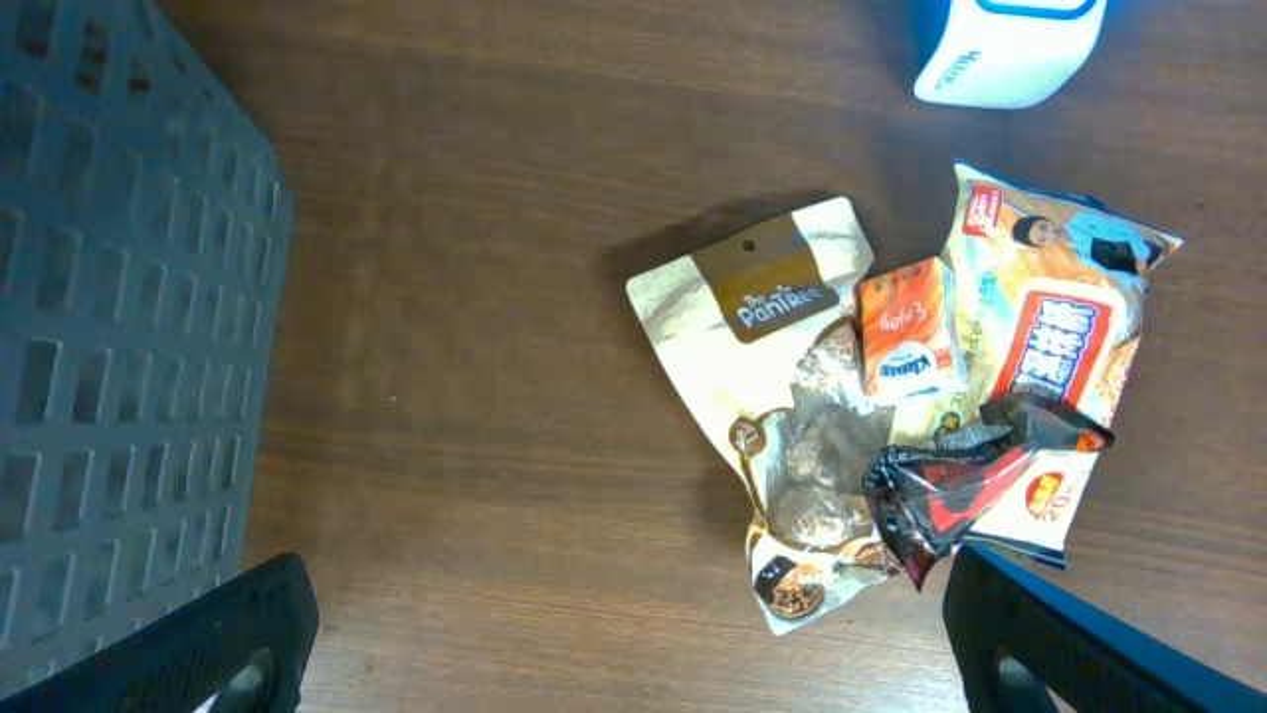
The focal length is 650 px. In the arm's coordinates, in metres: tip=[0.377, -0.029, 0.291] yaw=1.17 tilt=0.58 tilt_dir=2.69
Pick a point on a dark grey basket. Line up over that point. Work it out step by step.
Dark grey basket: pixel (143, 195)
Spot straight below the gripper: (613, 474)
Offset right in the picture: about -0.188 m
Offset up in the picture: about 0.114 m
Picture right, in the arm's axes = (cos(yaw), sin(yaw)) = (cos(1.17), sin(1.17)) = (0.390, 0.921)
Picture up, in the arm's axes = (-sin(yaw), cos(yaw)) = (-0.921, 0.390)
Move = offset right * picture right + offset up * picture up = -0.188 * (0.390, 0.921) + 0.114 * (-0.921, 0.390) = (-0.178, -0.129) m
Target = tip + move = (0.377, -0.029) + (-0.178, -0.129) = (0.199, -0.158) m
Distance to move = sqrt((-0.178)^2 + (-0.129)^2) = 0.220 m
Lined up already (within 0.02 m)? 0.220 >= 0.02, so no
